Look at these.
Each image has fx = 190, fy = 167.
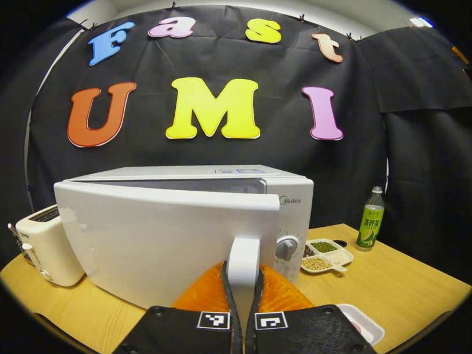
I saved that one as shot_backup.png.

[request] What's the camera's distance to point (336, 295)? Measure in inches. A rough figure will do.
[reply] around 9 inches
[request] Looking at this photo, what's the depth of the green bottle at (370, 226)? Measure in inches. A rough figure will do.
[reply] around 14 inches
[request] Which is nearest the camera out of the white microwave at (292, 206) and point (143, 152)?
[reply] the white microwave at (292, 206)
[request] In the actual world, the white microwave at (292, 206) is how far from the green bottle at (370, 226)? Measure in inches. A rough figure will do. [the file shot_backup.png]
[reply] around 12 inches
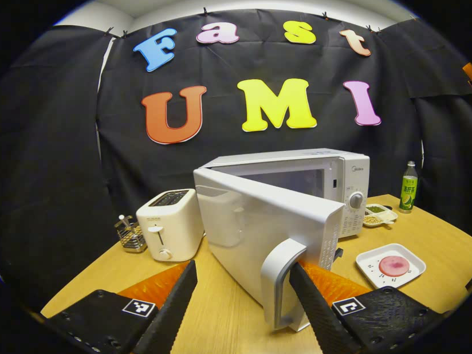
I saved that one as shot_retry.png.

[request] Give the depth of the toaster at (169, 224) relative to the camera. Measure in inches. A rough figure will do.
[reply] around 15 inches
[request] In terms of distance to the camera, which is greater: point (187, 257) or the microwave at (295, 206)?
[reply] point (187, 257)
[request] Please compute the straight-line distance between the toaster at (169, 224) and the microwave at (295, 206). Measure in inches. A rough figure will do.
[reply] around 13 inches
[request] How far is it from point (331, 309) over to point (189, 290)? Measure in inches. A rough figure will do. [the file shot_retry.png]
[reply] around 4 inches
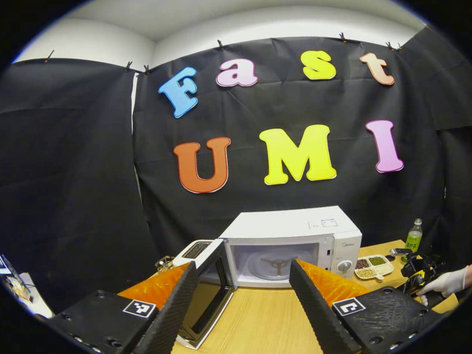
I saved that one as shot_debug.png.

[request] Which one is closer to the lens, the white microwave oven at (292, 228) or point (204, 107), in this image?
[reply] the white microwave oven at (292, 228)
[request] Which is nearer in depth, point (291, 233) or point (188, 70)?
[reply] point (291, 233)
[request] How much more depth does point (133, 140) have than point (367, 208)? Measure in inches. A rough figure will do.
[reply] around 10 inches
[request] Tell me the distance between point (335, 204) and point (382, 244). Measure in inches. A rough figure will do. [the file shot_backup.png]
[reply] around 13 inches
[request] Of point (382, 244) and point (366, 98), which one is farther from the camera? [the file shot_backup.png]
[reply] point (366, 98)
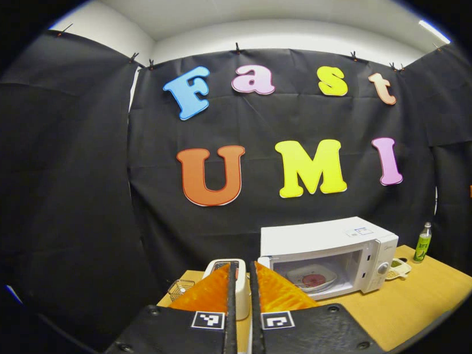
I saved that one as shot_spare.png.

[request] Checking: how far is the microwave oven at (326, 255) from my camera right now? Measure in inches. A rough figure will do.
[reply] around 15 inches
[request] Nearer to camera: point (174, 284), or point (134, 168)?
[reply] point (174, 284)
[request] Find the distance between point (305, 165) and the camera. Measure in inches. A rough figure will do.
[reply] around 31 inches
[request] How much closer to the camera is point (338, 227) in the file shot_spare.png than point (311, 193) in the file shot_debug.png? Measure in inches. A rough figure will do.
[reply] 11 inches
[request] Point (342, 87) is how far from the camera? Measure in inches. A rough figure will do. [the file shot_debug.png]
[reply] around 29 inches
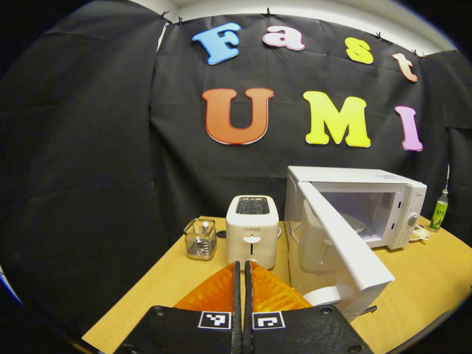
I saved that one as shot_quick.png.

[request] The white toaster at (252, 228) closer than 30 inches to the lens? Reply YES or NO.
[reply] YES
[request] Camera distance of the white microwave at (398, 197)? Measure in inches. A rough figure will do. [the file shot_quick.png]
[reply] around 14 inches
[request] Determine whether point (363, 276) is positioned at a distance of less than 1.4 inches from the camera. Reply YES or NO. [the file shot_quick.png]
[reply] NO
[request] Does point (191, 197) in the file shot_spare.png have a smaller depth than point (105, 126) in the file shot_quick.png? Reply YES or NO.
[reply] NO
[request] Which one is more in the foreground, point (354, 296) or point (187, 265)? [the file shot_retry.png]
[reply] point (354, 296)
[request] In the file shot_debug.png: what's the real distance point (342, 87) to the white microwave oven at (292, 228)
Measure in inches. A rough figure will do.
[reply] around 33 inches
